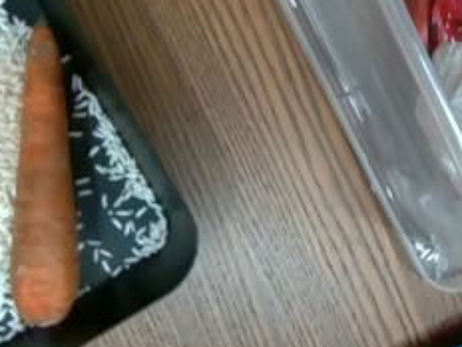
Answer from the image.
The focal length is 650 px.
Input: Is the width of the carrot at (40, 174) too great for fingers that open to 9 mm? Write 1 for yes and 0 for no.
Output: 1
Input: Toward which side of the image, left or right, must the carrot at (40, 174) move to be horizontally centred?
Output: Right
